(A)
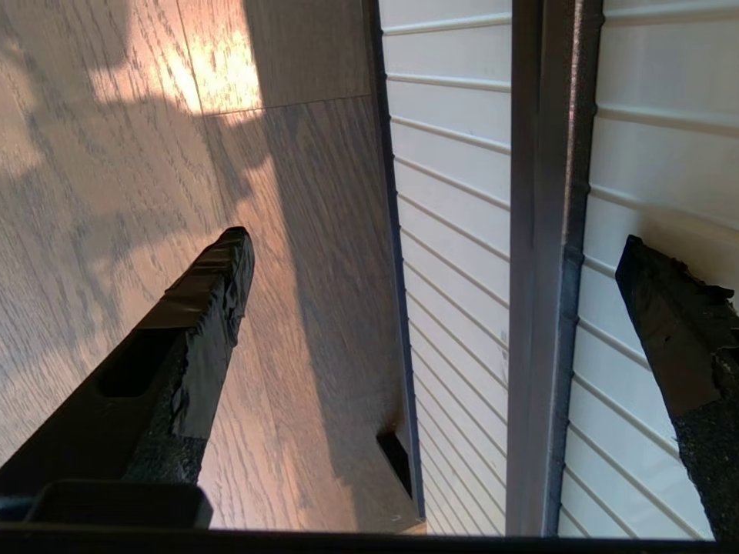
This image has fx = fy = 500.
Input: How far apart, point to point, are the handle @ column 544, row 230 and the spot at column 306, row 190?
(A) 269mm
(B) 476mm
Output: A
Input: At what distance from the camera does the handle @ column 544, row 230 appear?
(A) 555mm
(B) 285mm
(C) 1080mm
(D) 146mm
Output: D
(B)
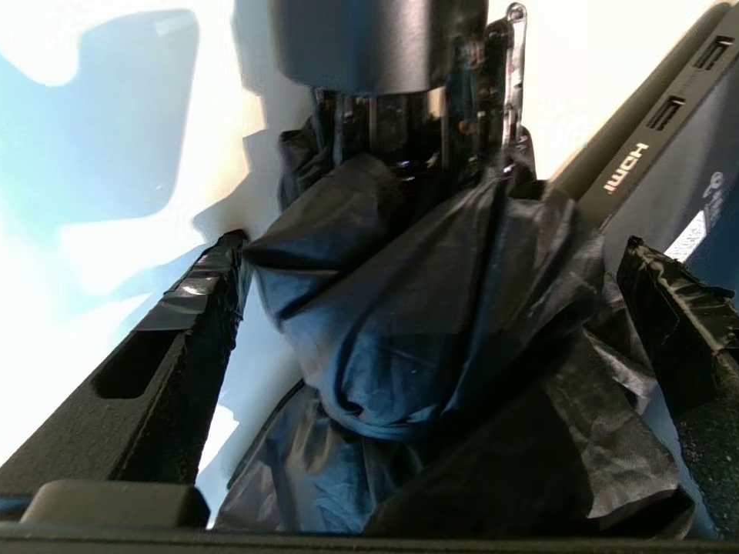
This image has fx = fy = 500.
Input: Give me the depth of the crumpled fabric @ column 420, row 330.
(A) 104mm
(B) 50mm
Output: A
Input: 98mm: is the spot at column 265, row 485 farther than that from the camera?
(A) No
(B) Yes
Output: B
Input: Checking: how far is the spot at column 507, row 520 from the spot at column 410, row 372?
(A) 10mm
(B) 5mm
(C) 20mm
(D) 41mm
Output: D
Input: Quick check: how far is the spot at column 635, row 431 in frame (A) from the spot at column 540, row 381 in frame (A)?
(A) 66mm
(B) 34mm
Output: B
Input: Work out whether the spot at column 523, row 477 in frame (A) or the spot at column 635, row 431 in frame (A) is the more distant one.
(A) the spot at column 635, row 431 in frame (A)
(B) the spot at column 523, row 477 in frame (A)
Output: B
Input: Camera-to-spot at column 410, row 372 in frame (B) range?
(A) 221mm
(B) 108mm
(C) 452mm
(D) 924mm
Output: B
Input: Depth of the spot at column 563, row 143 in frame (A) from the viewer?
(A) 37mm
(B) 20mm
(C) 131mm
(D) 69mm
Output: C
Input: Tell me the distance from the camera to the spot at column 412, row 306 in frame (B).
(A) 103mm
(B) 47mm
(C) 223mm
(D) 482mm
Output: A
